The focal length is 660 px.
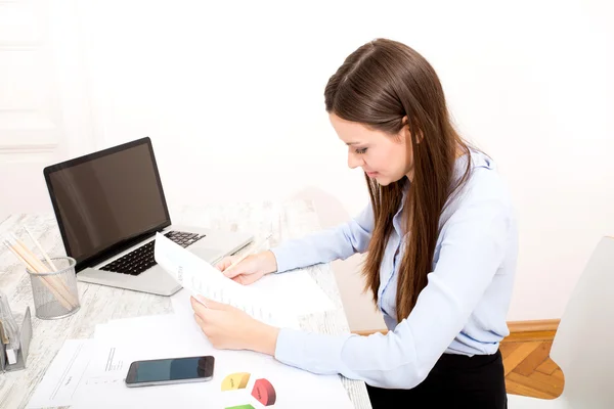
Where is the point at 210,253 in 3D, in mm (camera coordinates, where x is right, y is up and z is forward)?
(-214, -108, 1457)

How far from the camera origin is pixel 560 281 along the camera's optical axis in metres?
2.44

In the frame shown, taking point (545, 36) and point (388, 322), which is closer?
point (388, 322)

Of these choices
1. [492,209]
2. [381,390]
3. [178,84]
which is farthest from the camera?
[178,84]

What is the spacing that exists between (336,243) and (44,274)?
0.60 m

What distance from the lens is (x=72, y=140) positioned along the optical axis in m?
2.22

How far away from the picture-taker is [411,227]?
3.90 feet

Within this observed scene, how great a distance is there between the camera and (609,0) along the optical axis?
2.18 metres

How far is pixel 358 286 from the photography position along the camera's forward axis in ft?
7.81

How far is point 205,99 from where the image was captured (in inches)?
86.4

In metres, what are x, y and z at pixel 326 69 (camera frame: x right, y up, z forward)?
(0.07, 0.45, 2.19)

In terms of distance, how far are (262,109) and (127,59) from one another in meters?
0.47

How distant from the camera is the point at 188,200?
229 centimetres

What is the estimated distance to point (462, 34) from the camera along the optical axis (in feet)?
7.11

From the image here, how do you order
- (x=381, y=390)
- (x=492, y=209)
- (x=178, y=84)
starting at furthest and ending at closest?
(x=178, y=84), (x=381, y=390), (x=492, y=209)

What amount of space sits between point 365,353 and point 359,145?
0.37 m

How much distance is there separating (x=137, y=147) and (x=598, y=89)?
1.57 meters

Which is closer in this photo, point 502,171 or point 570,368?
point 570,368

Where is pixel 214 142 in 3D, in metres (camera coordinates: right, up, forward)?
(-0.31, 0.21, 2.23)

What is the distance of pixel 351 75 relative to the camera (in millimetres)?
1138

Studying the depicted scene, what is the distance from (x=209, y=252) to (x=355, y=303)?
1.06 m

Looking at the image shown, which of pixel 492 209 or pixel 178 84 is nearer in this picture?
pixel 492 209

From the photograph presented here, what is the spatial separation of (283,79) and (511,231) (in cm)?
123
